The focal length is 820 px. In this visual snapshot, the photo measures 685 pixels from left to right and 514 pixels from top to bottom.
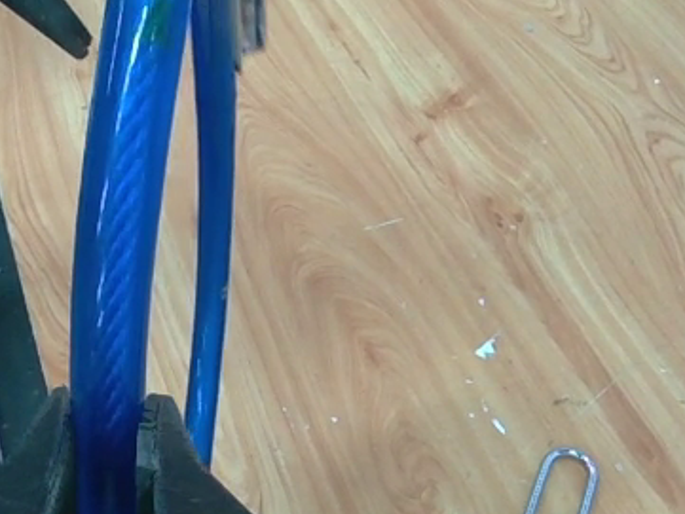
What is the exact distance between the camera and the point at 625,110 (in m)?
0.529

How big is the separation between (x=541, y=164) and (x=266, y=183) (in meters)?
0.157

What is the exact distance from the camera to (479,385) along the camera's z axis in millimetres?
433

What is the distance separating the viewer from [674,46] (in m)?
0.555

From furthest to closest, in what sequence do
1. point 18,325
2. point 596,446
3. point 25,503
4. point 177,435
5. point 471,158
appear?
point 471,158 > point 18,325 > point 596,446 > point 177,435 > point 25,503

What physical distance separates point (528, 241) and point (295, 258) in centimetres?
12.6

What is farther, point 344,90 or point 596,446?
point 344,90

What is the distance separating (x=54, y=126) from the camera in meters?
0.539

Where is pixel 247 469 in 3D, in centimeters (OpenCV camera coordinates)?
(-4.8, 10.7, 40.8)

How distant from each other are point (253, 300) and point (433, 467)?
132 millimetres

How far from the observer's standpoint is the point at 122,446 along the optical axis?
4.66 inches

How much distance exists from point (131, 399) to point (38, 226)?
1.342ft

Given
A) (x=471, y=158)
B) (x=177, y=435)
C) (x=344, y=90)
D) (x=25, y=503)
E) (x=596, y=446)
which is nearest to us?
(x=25, y=503)

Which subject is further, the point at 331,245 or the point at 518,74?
the point at 518,74

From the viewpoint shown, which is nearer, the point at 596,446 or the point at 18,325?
the point at 596,446

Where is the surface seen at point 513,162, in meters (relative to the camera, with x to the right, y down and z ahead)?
(0.094, -0.054, 0.510)

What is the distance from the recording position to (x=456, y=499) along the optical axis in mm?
401

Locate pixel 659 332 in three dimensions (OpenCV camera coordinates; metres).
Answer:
(0.152, 0.039, 0.449)

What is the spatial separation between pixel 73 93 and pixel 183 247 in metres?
0.161

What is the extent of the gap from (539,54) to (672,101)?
0.263 feet

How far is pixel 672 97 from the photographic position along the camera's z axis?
0.533 m

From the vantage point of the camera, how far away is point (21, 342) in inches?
17.83

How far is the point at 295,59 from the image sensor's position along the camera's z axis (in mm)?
563
